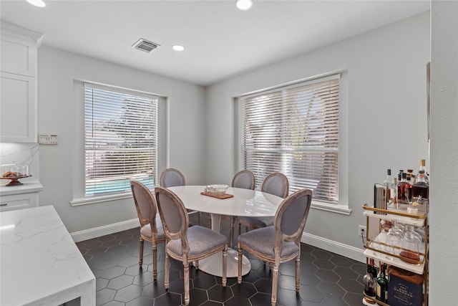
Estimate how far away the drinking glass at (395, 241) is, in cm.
138.0
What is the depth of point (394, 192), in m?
1.551
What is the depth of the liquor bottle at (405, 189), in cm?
145.3
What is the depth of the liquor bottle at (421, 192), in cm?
138.1
